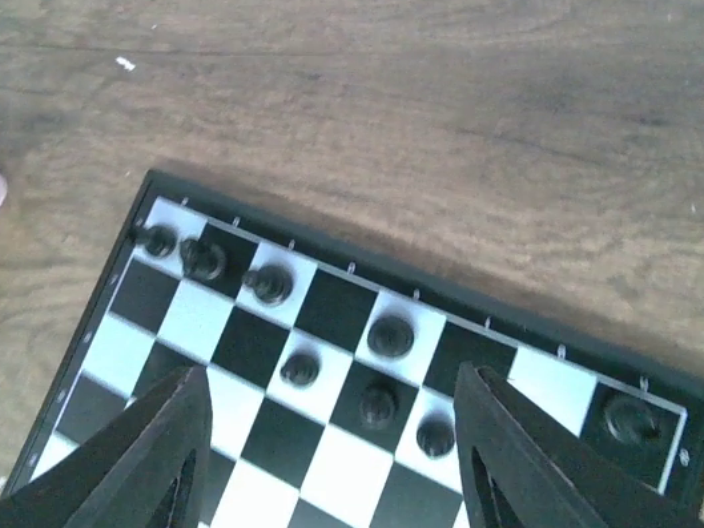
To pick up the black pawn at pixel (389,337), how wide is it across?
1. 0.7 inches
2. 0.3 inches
1
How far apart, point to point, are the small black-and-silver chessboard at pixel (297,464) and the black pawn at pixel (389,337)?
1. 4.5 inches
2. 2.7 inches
2
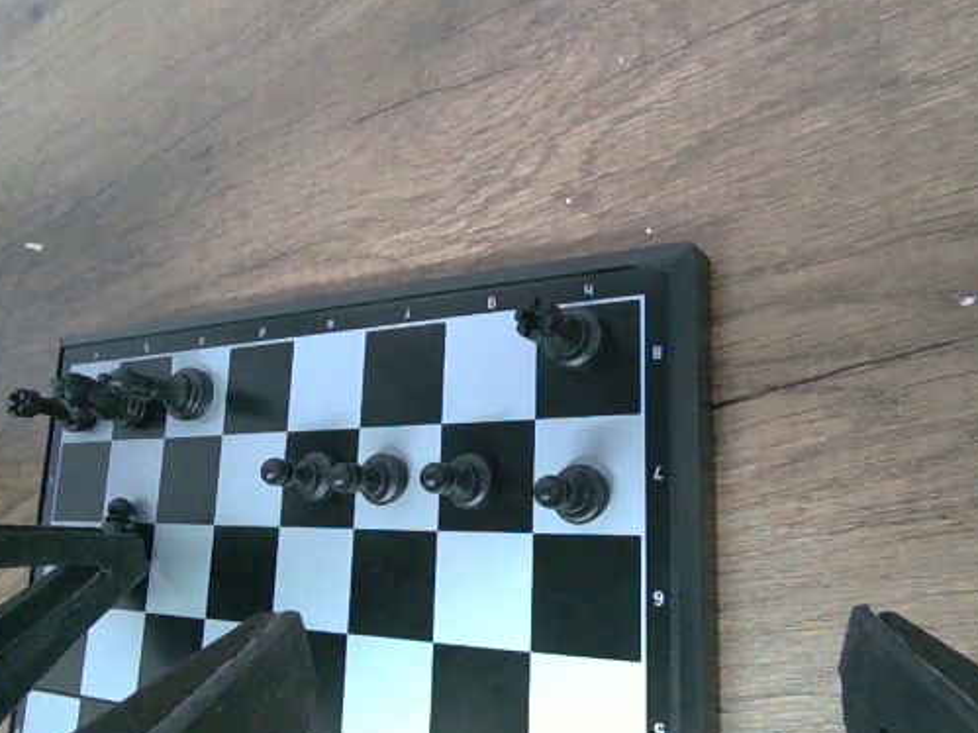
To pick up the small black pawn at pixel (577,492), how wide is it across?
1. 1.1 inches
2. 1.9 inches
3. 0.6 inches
3
